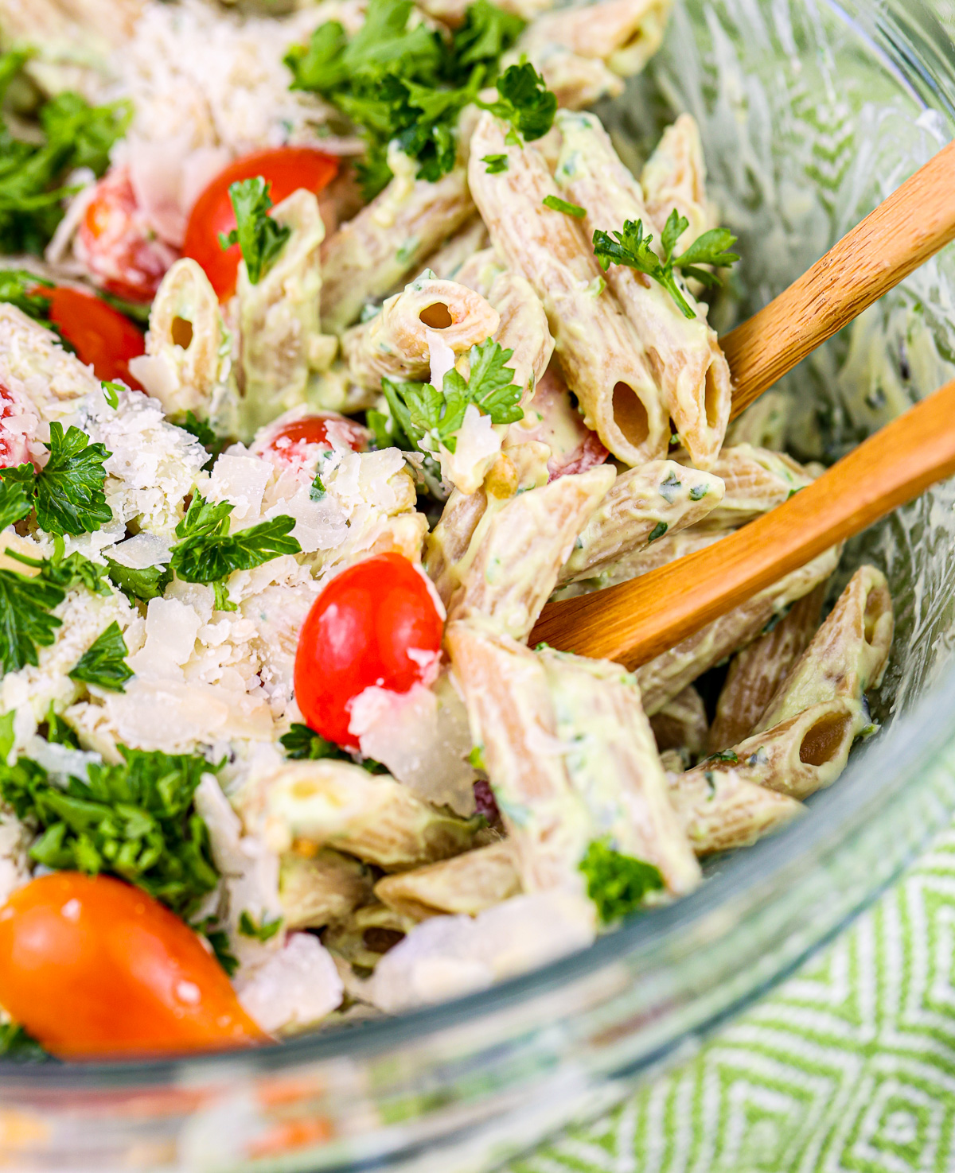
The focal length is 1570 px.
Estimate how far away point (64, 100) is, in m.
0.258
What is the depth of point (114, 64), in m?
0.260
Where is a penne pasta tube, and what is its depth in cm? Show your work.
Pixel: (645, 298)
Edge pixels: (564, 111), (716, 456)
Size in pixels = √((716 − 564)² + (456 − 111)²) = 377 px
Physical size ≈ 4.8 cm
Distance from the camera = focal length × physical size ÷ size in pixels = 1570 × 4.8 ÷ 377 = 20.0 cm
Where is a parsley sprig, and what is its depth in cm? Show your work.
Pixel: (664, 269)
Edge pixels: (594, 246), (738, 259)
Size in pixels = √((738 − 594)² + (259 − 246)²) = 145 px
Physical size ≈ 1.8 cm
Distance from the camera = focal length × physical size ÷ size in pixels = 1570 × 1.8 ÷ 145 = 19.5 cm
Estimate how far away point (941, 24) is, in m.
0.201
